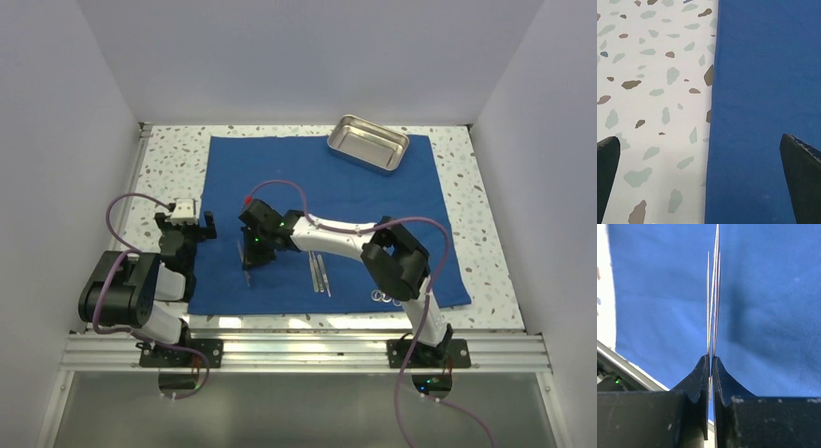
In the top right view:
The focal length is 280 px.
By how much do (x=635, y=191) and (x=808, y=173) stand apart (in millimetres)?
147

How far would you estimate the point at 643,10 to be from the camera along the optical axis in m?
0.333

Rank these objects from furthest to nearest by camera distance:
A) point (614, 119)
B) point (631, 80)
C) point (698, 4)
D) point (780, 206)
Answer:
point (698, 4) → point (631, 80) → point (614, 119) → point (780, 206)

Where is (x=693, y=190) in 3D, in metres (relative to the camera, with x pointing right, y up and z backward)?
(-0.012, -0.059, -0.212)

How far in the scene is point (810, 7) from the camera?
304mm

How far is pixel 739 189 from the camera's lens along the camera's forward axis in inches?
8.10

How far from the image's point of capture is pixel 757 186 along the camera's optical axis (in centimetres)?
20.5

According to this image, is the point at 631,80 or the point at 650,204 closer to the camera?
the point at 650,204

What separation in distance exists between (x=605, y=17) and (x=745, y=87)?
201mm

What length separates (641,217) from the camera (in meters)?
0.204

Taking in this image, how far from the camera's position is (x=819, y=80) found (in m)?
0.250

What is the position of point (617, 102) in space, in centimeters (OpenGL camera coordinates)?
(-8.7, 0.9, -26.2)

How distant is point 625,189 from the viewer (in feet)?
0.710

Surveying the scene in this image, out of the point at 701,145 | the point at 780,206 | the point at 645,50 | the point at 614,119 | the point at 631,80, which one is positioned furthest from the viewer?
the point at 645,50

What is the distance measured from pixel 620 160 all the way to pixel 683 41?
142 millimetres

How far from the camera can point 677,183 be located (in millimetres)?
215

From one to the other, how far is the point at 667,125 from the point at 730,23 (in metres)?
0.138

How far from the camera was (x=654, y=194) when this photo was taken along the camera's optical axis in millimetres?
213

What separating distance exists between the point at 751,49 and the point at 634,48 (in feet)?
0.416

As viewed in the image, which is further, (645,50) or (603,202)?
(645,50)

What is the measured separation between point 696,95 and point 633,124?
62 mm

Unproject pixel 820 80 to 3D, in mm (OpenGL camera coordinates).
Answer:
(103, 29, -250)

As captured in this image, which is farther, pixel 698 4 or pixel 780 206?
pixel 698 4
